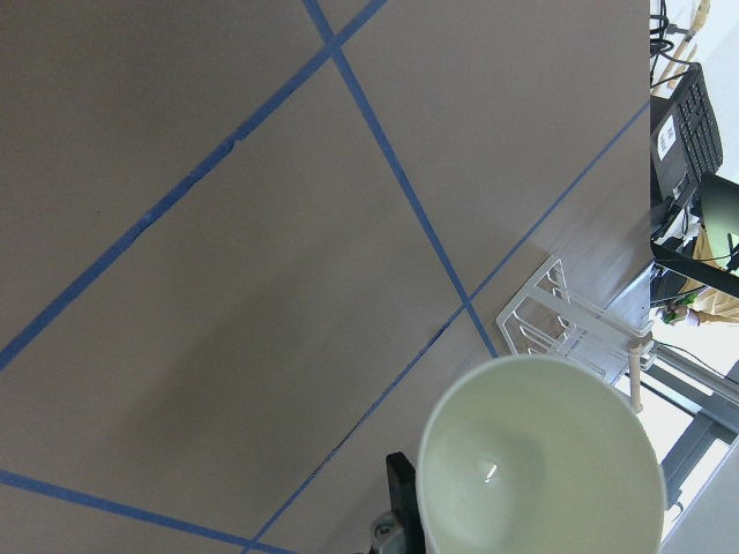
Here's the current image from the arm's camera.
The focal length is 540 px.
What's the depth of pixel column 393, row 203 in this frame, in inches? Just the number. 20.7
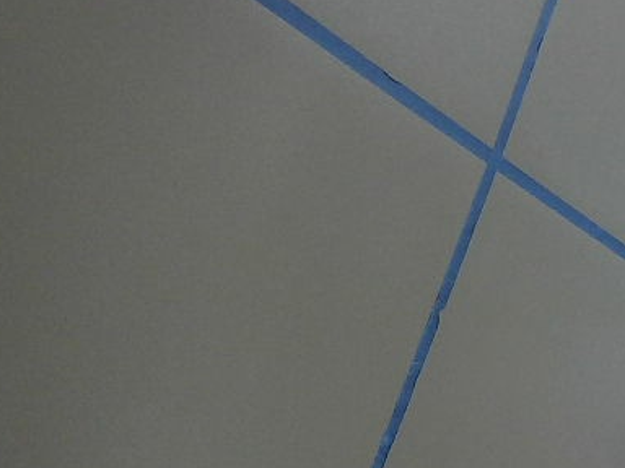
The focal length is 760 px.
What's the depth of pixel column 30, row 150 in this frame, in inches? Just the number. 12.7
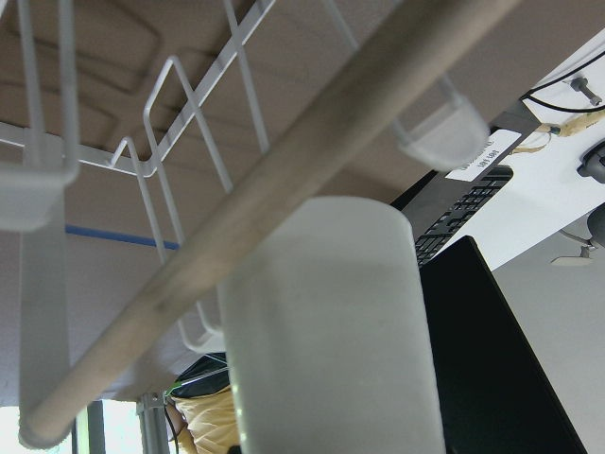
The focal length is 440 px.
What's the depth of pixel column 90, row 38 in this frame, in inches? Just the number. 8.9
